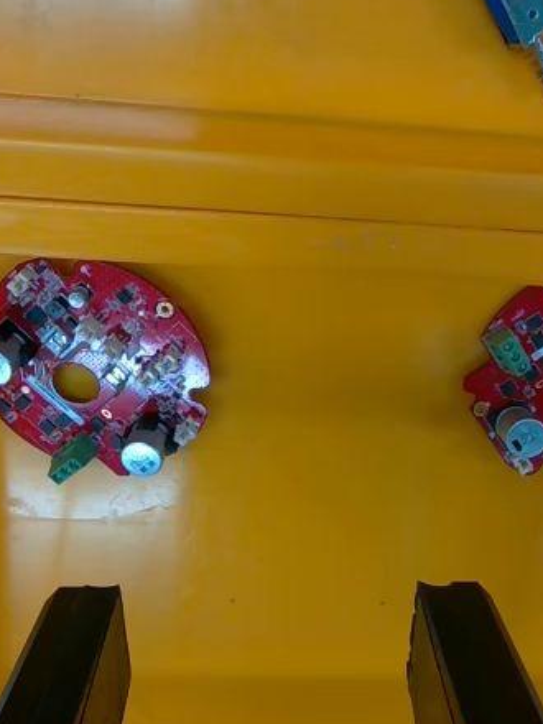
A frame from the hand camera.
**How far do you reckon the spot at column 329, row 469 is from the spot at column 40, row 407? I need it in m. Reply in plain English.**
Going straight from the spot at column 329, row 469 to the spot at column 40, row 407 covers 0.122 meters.

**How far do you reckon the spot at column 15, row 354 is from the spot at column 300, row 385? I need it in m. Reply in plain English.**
Going straight from the spot at column 15, row 354 to the spot at column 300, row 385 covers 0.109 meters.

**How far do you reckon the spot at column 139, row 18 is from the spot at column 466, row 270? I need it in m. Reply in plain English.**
Going straight from the spot at column 139, row 18 to the spot at column 466, row 270 covers 0.133 meters.

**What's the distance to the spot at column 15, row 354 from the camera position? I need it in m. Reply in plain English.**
In this image, the depth of the spot at column 15, row 354 is roughly 0.233 meters.

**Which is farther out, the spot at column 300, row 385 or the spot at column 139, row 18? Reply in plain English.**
Of the two, the spot at column 300, row 385 and the spot at column 139, row 18, the farther is the spot at column 300, row 385.

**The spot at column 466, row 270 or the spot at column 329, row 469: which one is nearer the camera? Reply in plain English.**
Between the spot at column 466, row 270 and the spot at column 329, row 469, the one more in the foreground is the spot at column 466, row 270.

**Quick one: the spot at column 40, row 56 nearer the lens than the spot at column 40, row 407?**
yes

